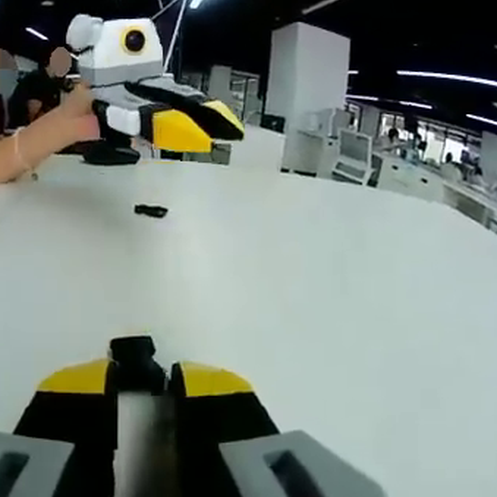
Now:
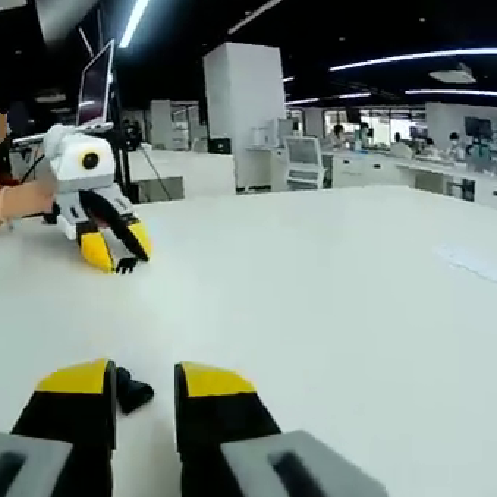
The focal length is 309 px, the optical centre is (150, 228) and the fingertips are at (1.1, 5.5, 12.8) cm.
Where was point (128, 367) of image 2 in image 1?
[147, 333]
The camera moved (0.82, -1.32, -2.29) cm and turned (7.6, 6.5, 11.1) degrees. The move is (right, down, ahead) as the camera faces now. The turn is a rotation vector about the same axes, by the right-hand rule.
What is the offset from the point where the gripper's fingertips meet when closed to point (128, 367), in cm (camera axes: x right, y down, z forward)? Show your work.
Match in image 1: (147, 333)
Lens distortion: too large to triangulate
Depth by eye ≈ 17.2 cm
Right of the camera ≈ -1.3 cm
Down from the camera ≈ 8.3 cm
Offset = (right, down, depth) - fingertips = (-1.3, 8.3, 17.2) - (1.1, 5.5, 12.8) = (-2.4, 2.8, 4.4) cm
Between the fingers? no
